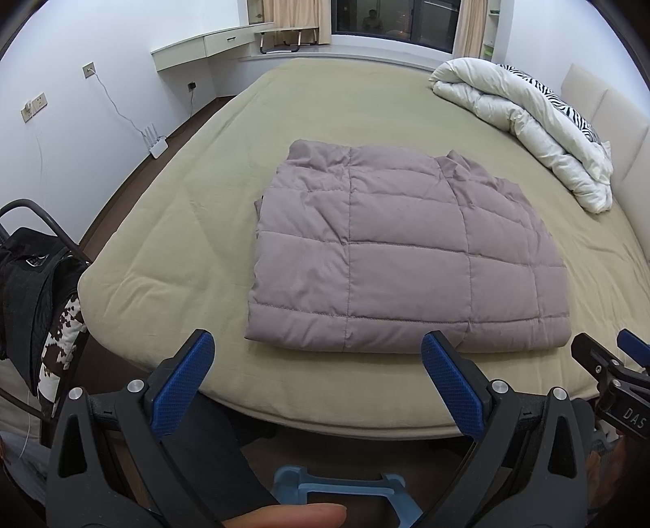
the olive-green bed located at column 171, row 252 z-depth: 324 mm
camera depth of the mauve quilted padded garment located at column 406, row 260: 219 mm
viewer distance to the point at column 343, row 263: 215 mm
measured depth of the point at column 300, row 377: 239 mm
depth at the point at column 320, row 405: 223 mm
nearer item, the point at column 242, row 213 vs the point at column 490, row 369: the point at column 490, row 369
